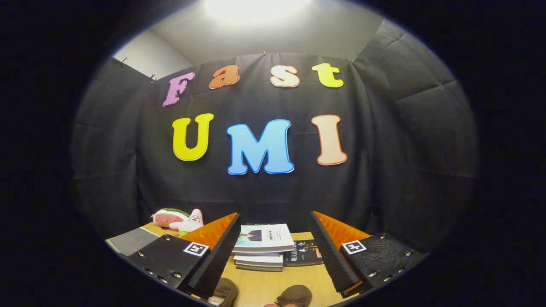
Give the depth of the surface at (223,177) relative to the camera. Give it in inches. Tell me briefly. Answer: Around 27.8 in.
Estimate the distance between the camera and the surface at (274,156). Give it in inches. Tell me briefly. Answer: 27.9 in from the camera.
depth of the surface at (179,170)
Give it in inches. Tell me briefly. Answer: Roughly 27.8 in from the viewpoint.
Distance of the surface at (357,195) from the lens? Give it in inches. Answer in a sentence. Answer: That's 26.8 in.
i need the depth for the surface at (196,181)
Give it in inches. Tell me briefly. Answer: Around 27.6 in.
